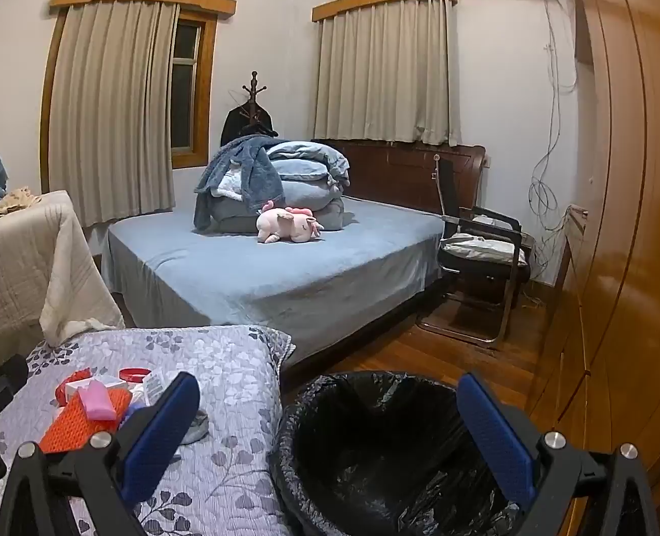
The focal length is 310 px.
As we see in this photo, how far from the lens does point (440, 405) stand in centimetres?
45.5

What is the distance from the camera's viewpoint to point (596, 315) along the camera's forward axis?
45.3 cm

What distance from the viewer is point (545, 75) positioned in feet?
5.168

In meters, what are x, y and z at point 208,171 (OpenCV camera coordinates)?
(-0.649, -0.523, 1.525)

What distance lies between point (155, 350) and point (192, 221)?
1501 millimetres

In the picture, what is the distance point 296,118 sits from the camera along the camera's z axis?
3.080m

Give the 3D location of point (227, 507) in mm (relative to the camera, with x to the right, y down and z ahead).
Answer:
(-118, 269, 260)

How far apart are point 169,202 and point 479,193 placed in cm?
263.2

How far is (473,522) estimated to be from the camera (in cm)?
28.0

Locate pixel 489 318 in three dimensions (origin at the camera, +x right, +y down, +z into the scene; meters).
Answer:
(0.985, 0.298, 1.719)

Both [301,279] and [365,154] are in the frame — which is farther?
[365,154]

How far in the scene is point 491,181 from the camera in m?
2.093

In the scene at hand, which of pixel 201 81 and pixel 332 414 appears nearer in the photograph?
pixel 332 414

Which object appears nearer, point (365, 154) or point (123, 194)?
point (123, 194)

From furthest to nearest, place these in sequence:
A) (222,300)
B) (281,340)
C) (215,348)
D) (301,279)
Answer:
(301,279)
(222,300)
(281,340)
(215,348)

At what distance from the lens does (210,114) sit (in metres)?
2.656

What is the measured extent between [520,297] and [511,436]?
241.3 cm

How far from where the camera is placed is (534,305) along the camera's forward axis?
1933 mm

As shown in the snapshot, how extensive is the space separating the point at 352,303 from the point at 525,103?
2.036 metres

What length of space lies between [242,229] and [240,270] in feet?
2.061

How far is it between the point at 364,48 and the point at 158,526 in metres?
3.236

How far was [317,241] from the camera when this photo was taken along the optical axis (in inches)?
56.80

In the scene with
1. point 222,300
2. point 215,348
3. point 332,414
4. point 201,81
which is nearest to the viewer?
point 332,414
